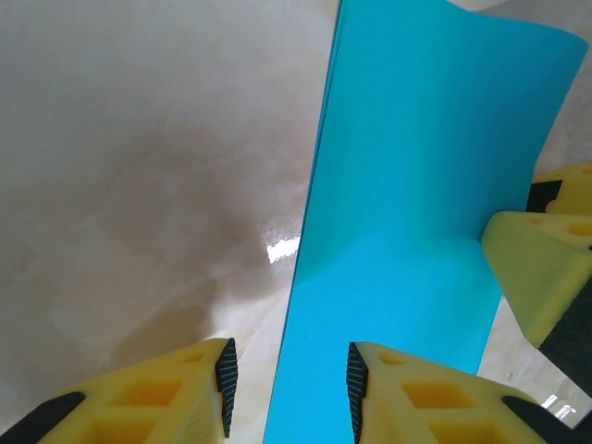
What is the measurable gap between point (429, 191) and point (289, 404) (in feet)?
0.29

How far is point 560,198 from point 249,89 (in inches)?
5.18

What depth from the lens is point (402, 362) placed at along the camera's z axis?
77 mm

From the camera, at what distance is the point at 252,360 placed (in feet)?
0.37

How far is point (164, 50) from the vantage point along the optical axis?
0.07 m

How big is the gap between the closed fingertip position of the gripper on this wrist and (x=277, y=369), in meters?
0.03

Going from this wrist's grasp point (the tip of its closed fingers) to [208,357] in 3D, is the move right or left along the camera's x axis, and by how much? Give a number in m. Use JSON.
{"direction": "left", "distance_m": 0.018}

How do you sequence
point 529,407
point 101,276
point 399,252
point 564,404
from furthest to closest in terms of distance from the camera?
point 564,404 → point 399,252 → point 101,276 → point 529,407

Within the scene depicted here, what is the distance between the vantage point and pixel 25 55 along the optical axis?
63 mm

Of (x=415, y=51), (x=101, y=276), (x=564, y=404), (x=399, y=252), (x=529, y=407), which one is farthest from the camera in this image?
(x=564, y=404)

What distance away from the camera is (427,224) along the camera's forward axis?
0.13m

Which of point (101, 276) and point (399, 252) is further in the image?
point (399, 252)

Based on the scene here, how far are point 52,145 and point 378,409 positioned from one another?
0.08 m

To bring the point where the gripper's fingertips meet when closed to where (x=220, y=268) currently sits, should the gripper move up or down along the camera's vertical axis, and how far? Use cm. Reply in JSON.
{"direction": "up", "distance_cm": 2.3}

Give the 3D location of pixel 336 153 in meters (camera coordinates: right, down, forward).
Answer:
(0.013, -0.020, 0.102)

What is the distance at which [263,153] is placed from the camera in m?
0.09

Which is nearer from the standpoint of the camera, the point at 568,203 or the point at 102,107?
the point at 102,107

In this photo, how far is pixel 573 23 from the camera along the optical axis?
13.3 cm

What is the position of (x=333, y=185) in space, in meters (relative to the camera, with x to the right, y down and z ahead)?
(0.012, -0.011, 0.105)

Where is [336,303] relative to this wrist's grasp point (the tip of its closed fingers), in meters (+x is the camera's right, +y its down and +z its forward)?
(0.015, -0.008, 0.027)

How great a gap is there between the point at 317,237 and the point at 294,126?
0.110 ft

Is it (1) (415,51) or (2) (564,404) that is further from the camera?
(2) (564,404)

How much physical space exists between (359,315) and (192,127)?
85 mm

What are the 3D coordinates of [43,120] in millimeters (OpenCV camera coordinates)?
(-46, -20, 68)

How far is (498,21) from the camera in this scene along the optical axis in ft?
0.38

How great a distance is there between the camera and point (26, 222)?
7.1 cm

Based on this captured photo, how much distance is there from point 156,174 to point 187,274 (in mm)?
27
